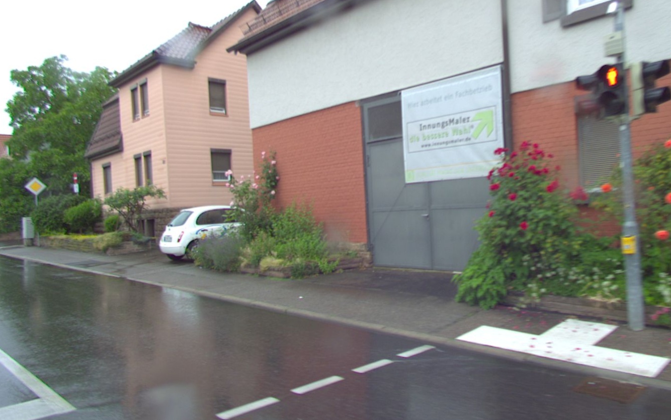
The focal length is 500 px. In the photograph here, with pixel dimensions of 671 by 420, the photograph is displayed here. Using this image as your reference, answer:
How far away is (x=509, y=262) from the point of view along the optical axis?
22.9ft

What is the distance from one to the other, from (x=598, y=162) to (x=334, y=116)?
6439 mm

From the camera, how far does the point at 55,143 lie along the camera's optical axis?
114 feet

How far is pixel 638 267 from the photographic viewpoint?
6112mm

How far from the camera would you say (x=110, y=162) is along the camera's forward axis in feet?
78.7

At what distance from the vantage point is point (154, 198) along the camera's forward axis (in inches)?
802

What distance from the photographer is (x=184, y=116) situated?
20096 millimetres

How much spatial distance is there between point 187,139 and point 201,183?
5.63ft

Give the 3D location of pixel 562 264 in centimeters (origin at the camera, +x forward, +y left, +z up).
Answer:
(620, -291, -68)

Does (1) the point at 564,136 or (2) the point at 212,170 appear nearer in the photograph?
(1) the point at 564,136

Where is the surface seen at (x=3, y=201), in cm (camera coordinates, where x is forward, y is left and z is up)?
(3300, 2017, 50)

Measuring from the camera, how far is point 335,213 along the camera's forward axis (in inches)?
488

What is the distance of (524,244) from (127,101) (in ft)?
64.8

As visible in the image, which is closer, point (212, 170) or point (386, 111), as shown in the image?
point (386, 111)

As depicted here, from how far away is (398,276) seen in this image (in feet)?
33.0

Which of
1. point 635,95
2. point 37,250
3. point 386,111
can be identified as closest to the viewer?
point 635,95

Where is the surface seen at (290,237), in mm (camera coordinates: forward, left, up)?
(12083, 1044, -629)

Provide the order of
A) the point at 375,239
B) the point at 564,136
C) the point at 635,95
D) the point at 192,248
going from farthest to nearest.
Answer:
1. the point at 192,248
2. the point at 375,239
3. the point at 564,136
4. the point at 635,95

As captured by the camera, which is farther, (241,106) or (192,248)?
(241,106)

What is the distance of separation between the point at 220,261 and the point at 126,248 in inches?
317

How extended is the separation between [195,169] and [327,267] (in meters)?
10.9

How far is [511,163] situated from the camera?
283 inches

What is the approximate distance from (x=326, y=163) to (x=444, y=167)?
3668 mm
